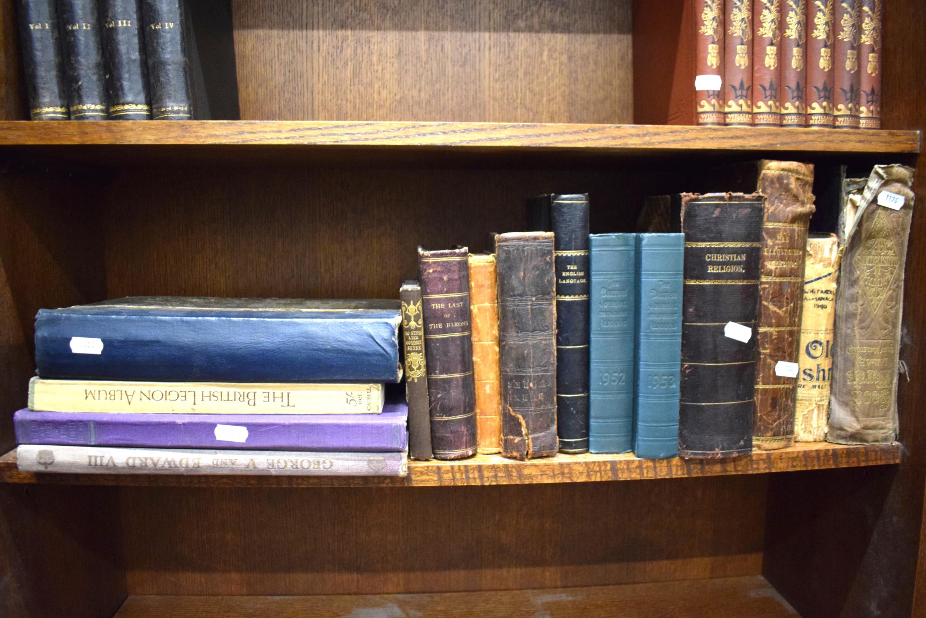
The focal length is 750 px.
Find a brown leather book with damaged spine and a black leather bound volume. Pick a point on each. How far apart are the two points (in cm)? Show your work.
Brown leather book with damaged spine: at (780, 297), depth ≈ 58.2 cm
Black leather bound volume: at (719, 324), depth ≈ 56.8 cm
Difference in the image plane ≈ 5.6 cm
Depth difference = 58.2 - 56.8 = 1.4 cm
Total distance = √(difference in the image plane² + depth difference²) = √(5.6² + 1.4²) = 5.8 cm
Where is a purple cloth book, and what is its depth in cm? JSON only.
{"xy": [219, 429], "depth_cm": 55.2}
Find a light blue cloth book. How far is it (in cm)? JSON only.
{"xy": [658, 345], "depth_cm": 57.1}
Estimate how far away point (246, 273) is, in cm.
71.9
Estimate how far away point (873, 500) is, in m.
0.642
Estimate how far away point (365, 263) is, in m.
0.723
